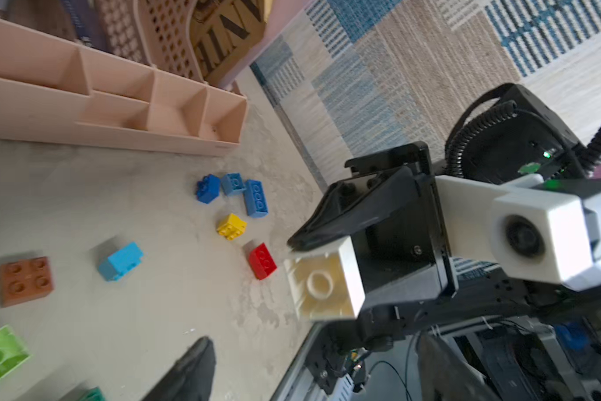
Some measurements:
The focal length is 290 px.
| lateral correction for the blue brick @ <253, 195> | left |
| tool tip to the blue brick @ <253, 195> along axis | 0.399 m |
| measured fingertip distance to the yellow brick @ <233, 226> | 0.382 m |
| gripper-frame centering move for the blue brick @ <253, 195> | left by 0.124 m, down by 0.165 m |
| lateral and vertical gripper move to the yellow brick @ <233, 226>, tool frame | left by 0.138 m, down by 0.169 m |
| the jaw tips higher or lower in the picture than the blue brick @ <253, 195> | lower |
